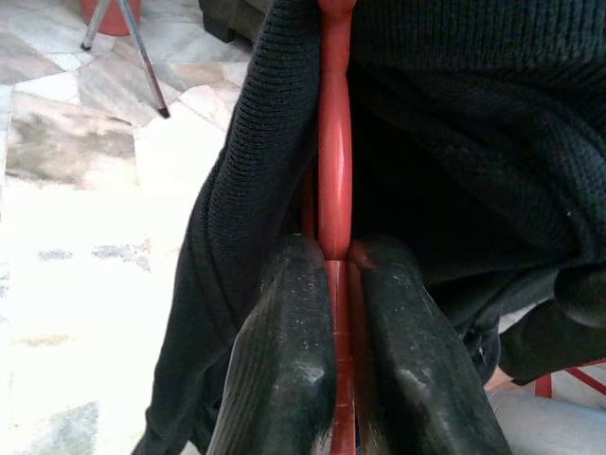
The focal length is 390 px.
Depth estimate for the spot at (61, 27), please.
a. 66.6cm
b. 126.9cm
b. 126.9cm
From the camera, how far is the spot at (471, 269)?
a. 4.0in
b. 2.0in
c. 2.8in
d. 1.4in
a. 4.0in
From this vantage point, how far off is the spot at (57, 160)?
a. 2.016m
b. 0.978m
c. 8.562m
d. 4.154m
b. 0.978m
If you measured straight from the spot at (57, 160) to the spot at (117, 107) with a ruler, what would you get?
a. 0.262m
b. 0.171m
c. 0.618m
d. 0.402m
a. 0.262m
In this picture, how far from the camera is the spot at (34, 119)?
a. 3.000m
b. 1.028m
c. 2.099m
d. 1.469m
b. 1.028m
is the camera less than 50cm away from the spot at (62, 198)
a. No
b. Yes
a. No
